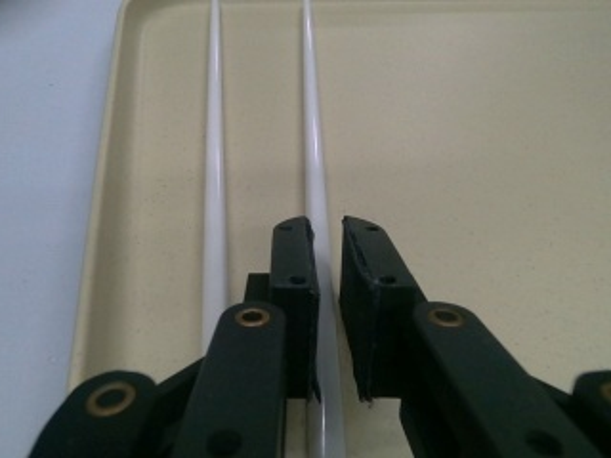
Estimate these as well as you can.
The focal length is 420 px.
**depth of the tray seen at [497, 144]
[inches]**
6.4 in

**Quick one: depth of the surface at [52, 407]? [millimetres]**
92 mm

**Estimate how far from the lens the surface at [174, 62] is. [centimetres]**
17.2 cm

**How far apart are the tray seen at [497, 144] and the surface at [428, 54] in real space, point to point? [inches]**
2.4 in

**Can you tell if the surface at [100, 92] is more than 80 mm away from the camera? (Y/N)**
Y

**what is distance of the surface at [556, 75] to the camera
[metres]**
0.196 m

